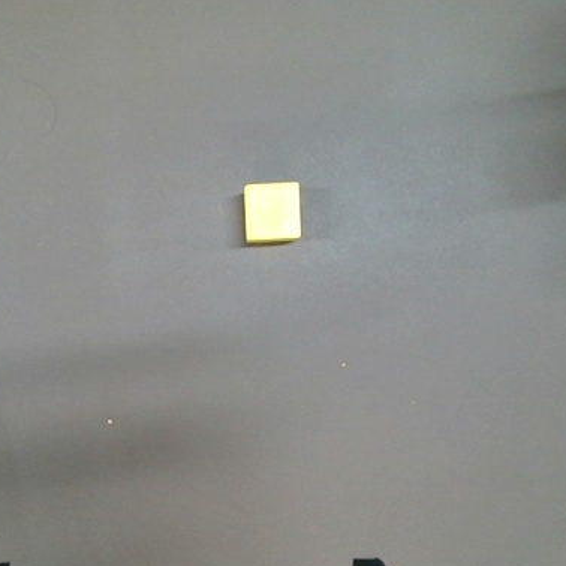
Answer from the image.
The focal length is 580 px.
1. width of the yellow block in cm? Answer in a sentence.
To grasp the yellow block, the gripper must open about 4.7 cm.
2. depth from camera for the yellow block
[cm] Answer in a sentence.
The scene depth at the yellow block is 51.1 cm.
